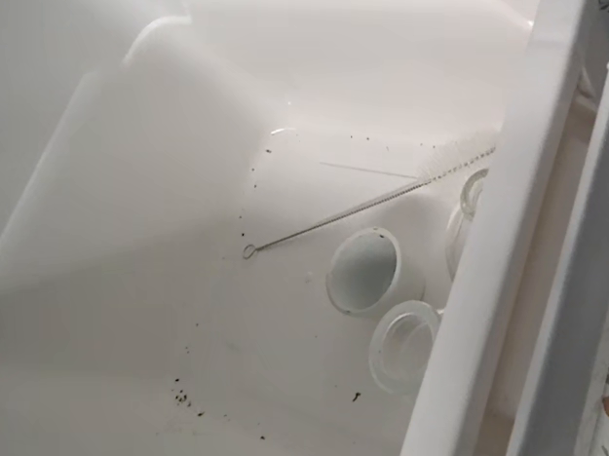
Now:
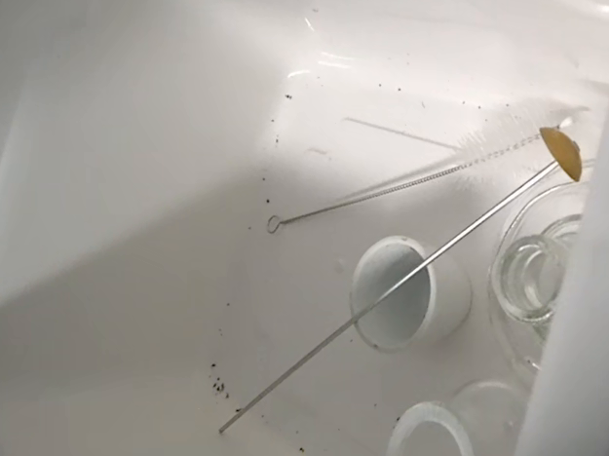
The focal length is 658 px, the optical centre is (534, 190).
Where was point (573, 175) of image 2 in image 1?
hidden
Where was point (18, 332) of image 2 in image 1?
[18, 328]
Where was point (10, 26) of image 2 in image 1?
[56, 72]
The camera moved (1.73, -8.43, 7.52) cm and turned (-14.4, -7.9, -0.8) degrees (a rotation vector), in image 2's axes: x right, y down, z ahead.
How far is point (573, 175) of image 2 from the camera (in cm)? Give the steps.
Same point in image 1: hidden, so can't triangulate
Depth by eye ≈ 26.3 cm
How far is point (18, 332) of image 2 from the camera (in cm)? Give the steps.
Same point in image 1: (18, 328)
Lens distortion: small, but non-square pixels can throw off triangulation
Depth by eye ≈ 28.5 cm
